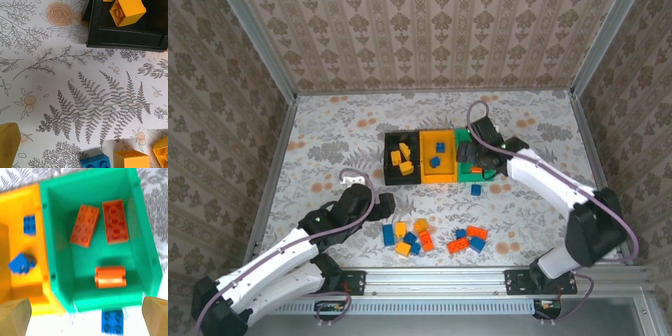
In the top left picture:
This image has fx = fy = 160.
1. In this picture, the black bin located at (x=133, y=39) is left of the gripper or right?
Right.
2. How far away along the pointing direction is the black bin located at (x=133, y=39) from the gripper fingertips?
Around 0.138 metres.
